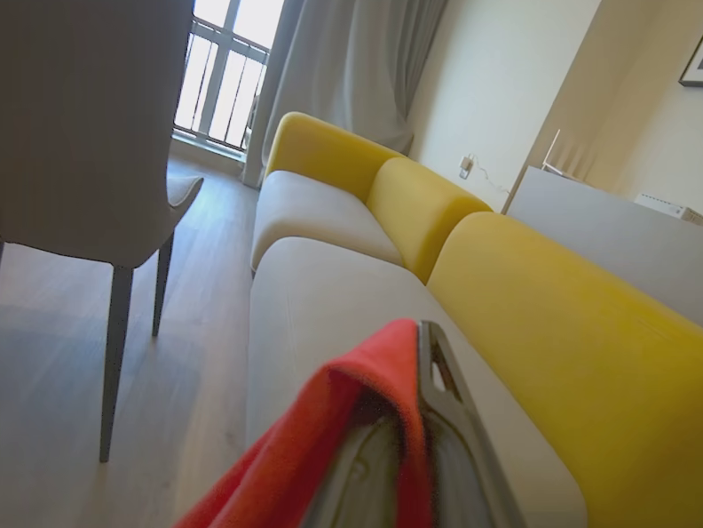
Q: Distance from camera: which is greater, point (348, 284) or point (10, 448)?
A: It would be point (348, 284).
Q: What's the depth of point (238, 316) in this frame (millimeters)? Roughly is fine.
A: It's 1573 mm away.
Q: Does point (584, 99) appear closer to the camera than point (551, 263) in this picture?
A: no
